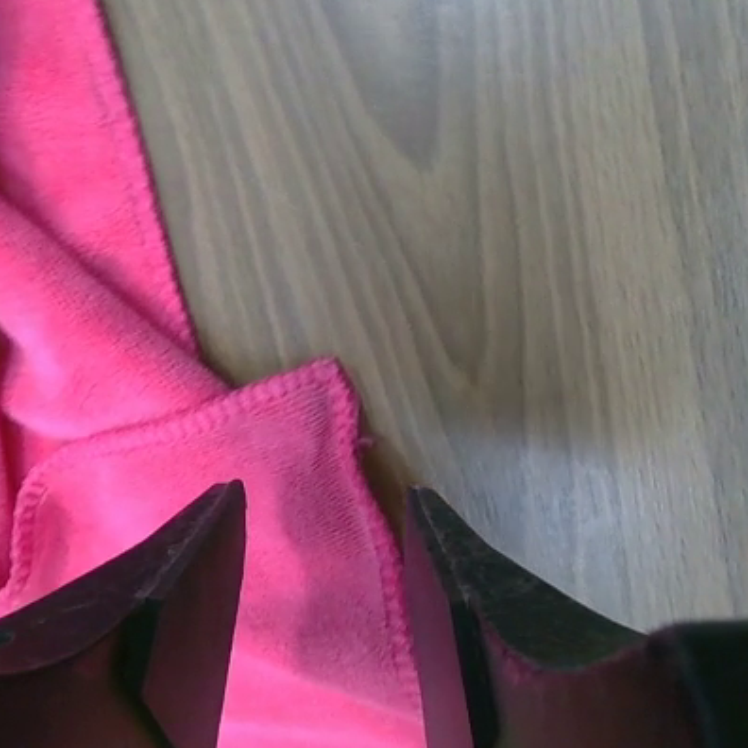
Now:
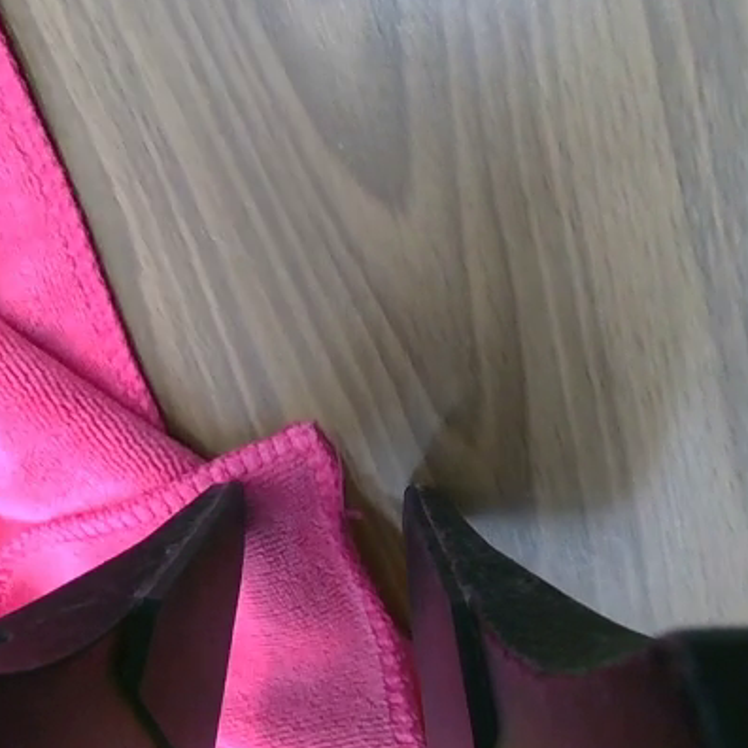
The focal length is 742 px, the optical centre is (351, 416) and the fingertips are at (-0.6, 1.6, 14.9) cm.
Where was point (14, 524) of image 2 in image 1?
[55, 440]
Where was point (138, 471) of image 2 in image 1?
[174, 392]
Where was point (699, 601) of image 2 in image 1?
[665, 534]
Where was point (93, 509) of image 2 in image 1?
[131, 424]
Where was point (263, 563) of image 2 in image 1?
[281, 485]
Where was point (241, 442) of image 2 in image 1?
[268, 371]
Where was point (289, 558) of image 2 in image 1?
[305, 480]
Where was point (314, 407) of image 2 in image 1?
[335, 338]
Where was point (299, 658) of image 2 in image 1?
[306, 573]
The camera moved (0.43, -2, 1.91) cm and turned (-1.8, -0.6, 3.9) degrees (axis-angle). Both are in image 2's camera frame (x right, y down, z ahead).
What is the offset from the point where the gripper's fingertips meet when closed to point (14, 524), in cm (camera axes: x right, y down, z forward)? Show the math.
In image 1: (55, 440)
Lens distortion: small
With the camera's turn undone = (55, 440) rotated by (1.8, 0.6, -3.9) degrees = (66, 436)
Disparity in y = 436 − 524 = -88 px
Pixels from centre = 436 − 416 = 20 px
Depth = (focal length × move down − pixels from centre × move ahead) / disparity = (742 × (-2) − 20 × 1.91) / (-88) = (-1484 − 38.2) / (-88) = -1522.2 / (-88) = 17.3 cm
Right of the camera = (x − centre x) × depth / focal length = (14 − 351) × 17.3 / 742 = -7.9 cm
Down from the camera = (y − centre y) × depth / focal length = (524 − 416) × 17.3 / 742 = 2.5 cm
Offset = (right, down, depth) − fingertips = (-7.9, 2.5, 17.3) − (-0.6, 1.6, 14.9) = (-7.3, 0.9, 2.4) cm
Would closing now pinch that exact spot? no
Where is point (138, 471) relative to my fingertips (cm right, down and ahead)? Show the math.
In image 1: (174, 392)
Lens distortion: small
With the camera's turn undone = (174, 392) rotated by (1.8, 0.6, -3.9) degrees = (180, 381)
Disparity in y = 381 − 471 = -90 px
Pixels from centre = 381 − 416 = -35 px
Depth = (focal length × move down − pixels from centre × move ahead) / disparity = (742 × (-2) − (-35) × 1.91) / (-90) = (-1484 − (-66.85)) / (-90) = -1417.15 / (-90) = 15.7 cm
Right of the camera = (x − centre x) × depth / focal length = (138 − 351) × 15.7 / 742 = -4.5 cm
Down from the camera = (y − centre y) × depth / focal length = (471 − 416) × 15.7 / 742 = 1.2 cm
Offset = (right, down, depth) − fingertips = (-4.5, 1.2, 15.7) − (-0.6, 1.6, 14.9) = (-3.9, -0.4, 0.8) cm
Would closing now pinch that exact spot? maybe
